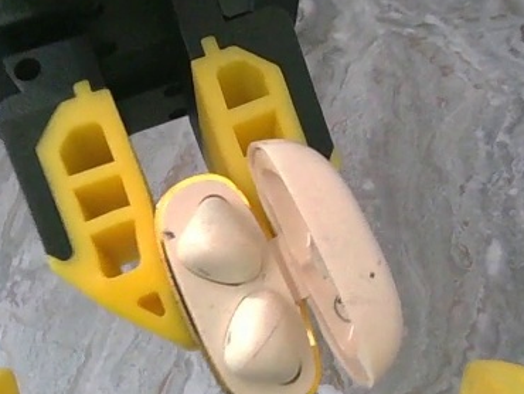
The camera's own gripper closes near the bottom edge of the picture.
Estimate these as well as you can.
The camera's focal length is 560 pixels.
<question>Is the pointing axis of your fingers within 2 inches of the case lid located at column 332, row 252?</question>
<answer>yes</answer>
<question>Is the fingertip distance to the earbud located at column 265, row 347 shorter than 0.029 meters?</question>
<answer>yes</answer>
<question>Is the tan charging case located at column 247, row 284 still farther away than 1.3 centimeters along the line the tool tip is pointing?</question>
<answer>yes</answer>
